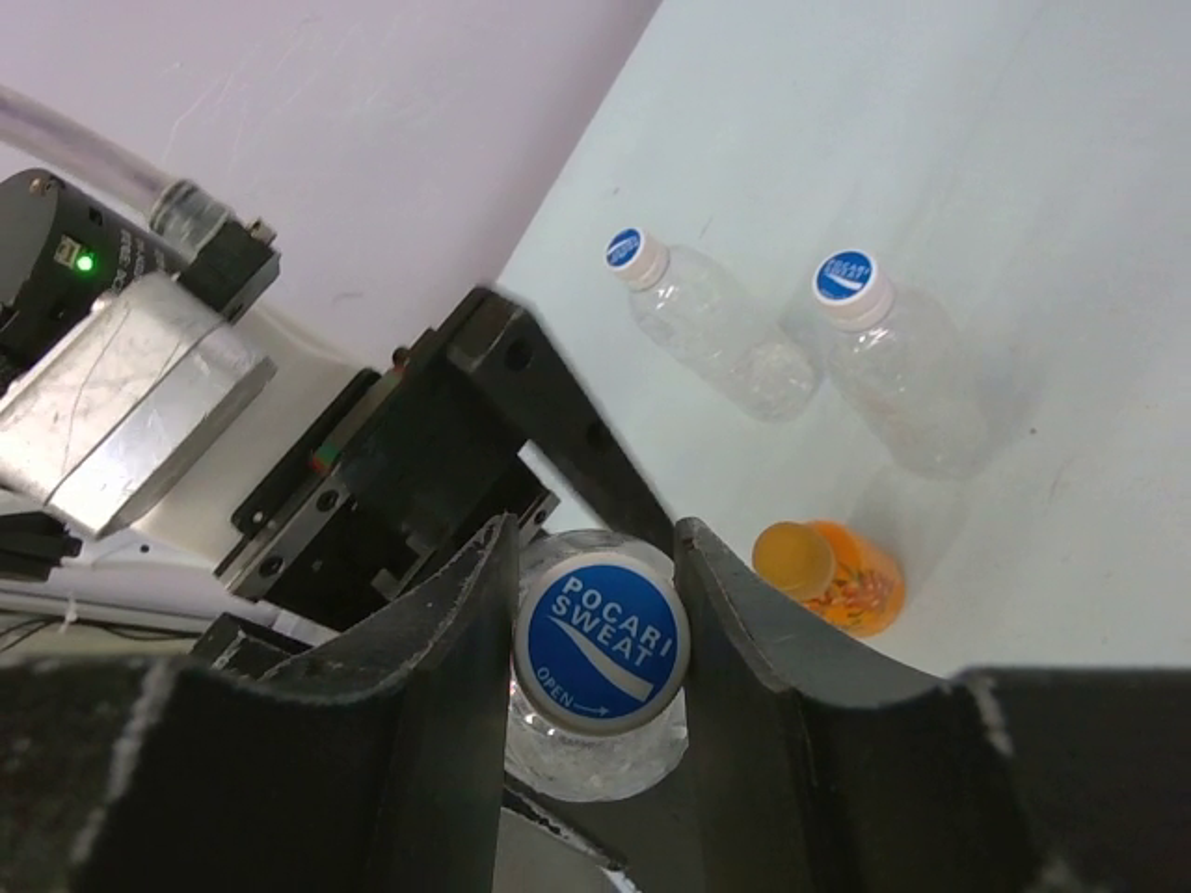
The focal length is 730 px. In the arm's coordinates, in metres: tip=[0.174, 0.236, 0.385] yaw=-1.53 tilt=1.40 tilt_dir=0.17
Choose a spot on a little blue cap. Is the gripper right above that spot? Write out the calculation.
Little blue cap: at (602, 640)
Where the gripper would land: (993, 713)
Error right in the image ≈ 0.015 m (measured parallel to the ground, though from here the point appears left of the landing spot)
Error up in the image ≈ -0.028 m (measured parallel to the ground, though from here the point appears above the landing spot)
Image right, in the arm's axes = (cos(yaw), sin(yaw)) = (cos(-1.53), sin(-1.53)) = (0.041, -0.999)
Image up, in the arm's axes = (-sin(yaw), cos(yaw)) = (0.999, 0.041)
Move = error right × image right + error up × image up = 0.015 × (0.041, -0.999) + (-0.028) × (0.999, 0.041) = (-0.027, -0.016) m
Target = tip + move = (0.174, 0.236) + (-0.027, -0.016) = (0.147, 0.220) m
Length of the move = √((-0.027)² + (-0.016)²) = 0.031 m
Lined up (within 0.02 m)? 0.031 ≥ 0.02, so no
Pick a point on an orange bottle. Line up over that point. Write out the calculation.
Orange bottle: at (825, 566)
Where the gripper would land: (993, 713)
Error right in the image ≈ -0.046 m
Error up in the image ≈ 0.068 m
Image right, in the arm's axes = (cos(yaw), sin(yaw)) = (cos(-1.53), sin(-1.53)) = (0.041, -0.999)
Image up, in the arm's axes = (-sin(yaw), cos(yaw)) = (0.999, 0.041)
Move = error right × image right + error up × image up = -0.046 × (0.041, -0.999) + 0.068 × (0.999, 0.041) = (0.066, 0.049) m
Target = tip + move = (0.174, 0.236) + (0.066, 0.049) = (0.240, 0.285) m
Length of the move = √(0.066² + 0.049²) = 0.082 m
Lined up to begin with (within 0.02 m)? 0.082 ≥ 0.02, so no
